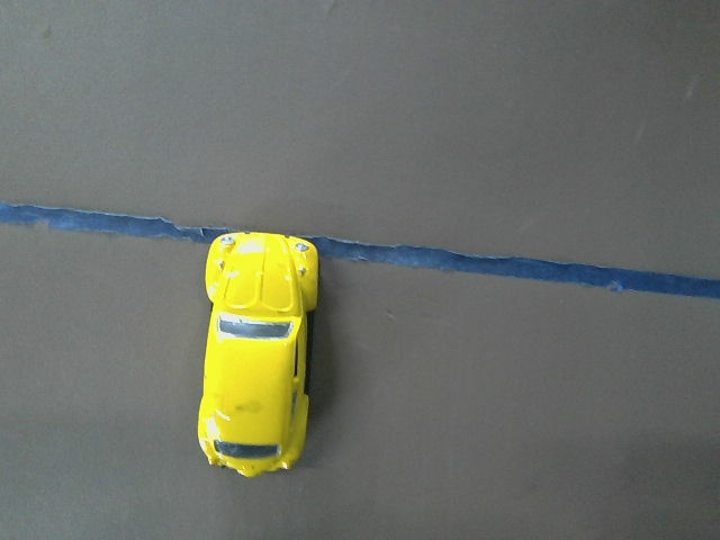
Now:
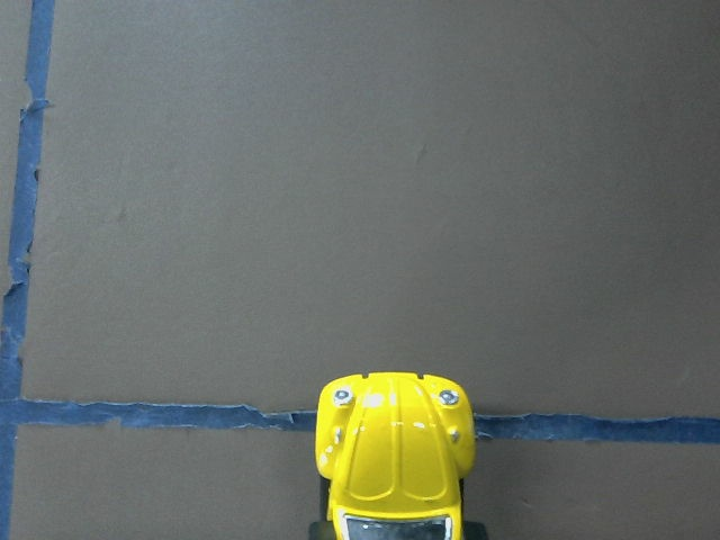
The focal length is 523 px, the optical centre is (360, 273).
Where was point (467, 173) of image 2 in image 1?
[375, 30]
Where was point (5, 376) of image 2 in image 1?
out of view
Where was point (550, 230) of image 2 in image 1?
[440, 91]
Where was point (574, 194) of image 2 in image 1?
[465, 61]
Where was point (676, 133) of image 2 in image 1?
[561, 16]
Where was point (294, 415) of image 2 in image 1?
[204, 230]
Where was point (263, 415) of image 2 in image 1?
[177, 228]
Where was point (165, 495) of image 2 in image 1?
[89, 288]
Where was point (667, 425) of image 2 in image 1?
[507, 263]
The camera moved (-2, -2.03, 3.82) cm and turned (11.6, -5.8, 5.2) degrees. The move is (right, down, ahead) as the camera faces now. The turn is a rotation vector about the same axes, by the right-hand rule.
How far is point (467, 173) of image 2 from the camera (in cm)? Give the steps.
Same point in image 1: (375, 30)
Lens distortion: small
Without the rotation = (375, 30) rotated by (-11.6, 5.8, -5.2) degrees = (409, 145)
Disparity in x = 409 - 467 = -58 px
Pixels from centre = 409 - 360 = 49 px
Depth = (focal length × move right - pixels from centre × move ahead) / disparity = (523 × (-2) - 49 × 3.82) / (-58) = (-1046 - 187.18) / (-58) = -1233.18 / (-58) = 21.3 cm
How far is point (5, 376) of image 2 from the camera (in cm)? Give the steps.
Same point in image 1: out of view, so can't triangulate
Depth by eye ≈ 21.1 cm
